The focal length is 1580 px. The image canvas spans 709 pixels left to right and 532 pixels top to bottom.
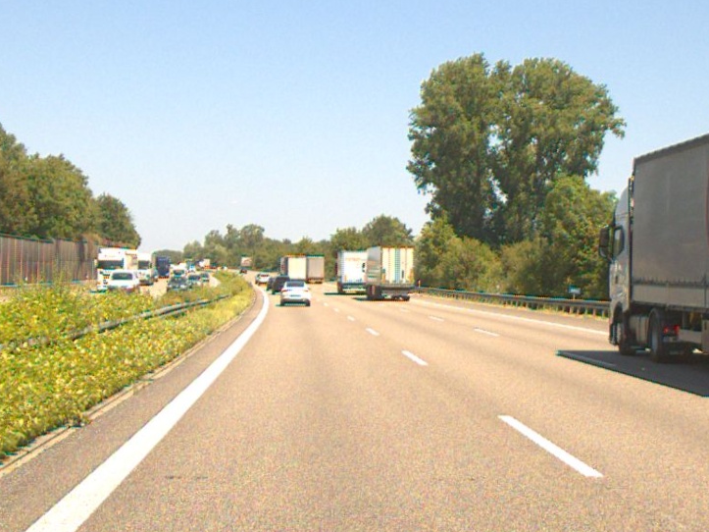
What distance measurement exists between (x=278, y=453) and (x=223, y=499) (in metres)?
3.25

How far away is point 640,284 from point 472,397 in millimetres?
12555

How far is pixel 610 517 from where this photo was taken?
1048cm

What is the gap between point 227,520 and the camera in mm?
10254

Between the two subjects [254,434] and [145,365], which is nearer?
[254,434]

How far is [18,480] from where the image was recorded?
12.3 m

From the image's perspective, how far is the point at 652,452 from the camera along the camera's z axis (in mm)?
14651

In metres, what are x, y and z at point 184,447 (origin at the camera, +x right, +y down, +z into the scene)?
(-1.60, 1.64, 14.97)

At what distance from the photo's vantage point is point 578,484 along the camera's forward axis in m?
12.4

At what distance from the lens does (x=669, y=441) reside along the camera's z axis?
15.9 meters

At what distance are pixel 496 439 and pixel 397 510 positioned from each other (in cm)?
529

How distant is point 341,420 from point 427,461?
13.0ft

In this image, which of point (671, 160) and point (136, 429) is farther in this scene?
point (671, 160)

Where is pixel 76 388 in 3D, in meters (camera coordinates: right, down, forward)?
(-3.28, 1.38, 18.70)

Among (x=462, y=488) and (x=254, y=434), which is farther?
(x=254, y=434)

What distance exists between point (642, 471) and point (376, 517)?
3540 millimetres

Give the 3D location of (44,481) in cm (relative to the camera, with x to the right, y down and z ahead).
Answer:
(-239, 159, 1220)

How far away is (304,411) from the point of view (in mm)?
19215

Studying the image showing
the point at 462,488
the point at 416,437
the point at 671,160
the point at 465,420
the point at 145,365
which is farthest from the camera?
the point at 671,160

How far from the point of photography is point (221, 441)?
1558 cm

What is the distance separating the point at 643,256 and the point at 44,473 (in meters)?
23.0

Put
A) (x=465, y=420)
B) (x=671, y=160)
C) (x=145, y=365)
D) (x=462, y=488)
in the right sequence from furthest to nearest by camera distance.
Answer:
(x=671, y=160) → (x=145, y=365) → (x=465, y=420) → (x=462, y=488)

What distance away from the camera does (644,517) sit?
10.6 meters
